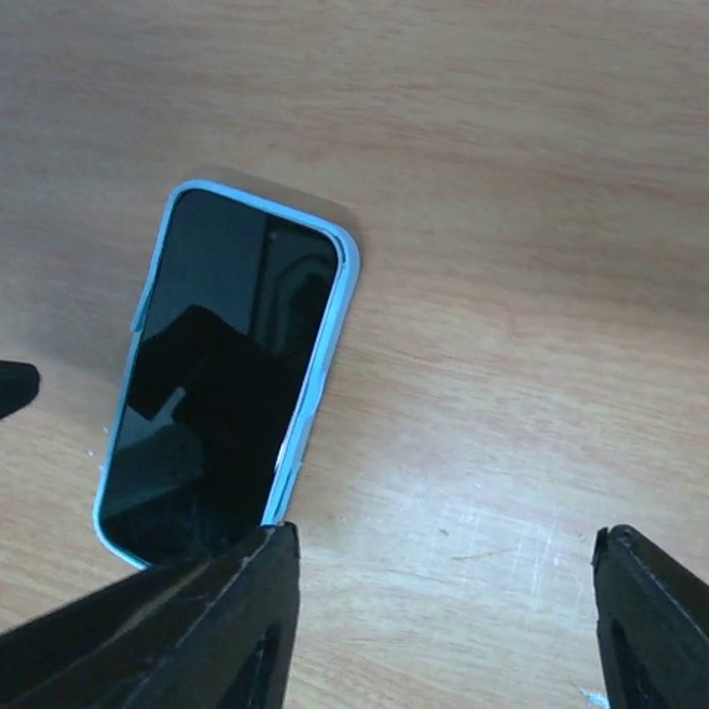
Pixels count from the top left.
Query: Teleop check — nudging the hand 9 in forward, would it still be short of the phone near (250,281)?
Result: nope
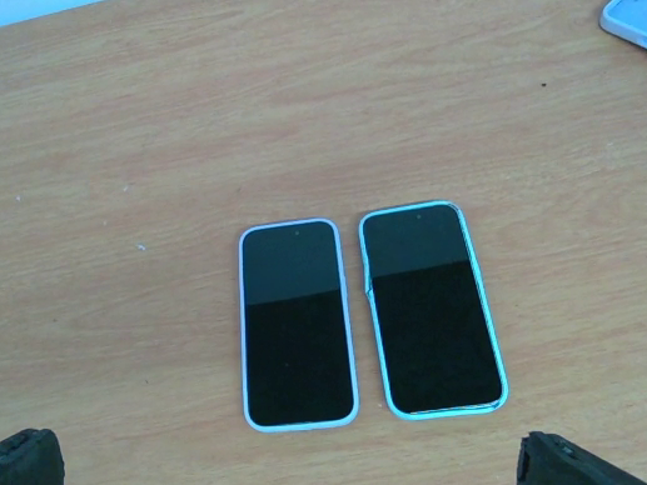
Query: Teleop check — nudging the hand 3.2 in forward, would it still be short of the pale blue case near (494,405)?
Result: yep
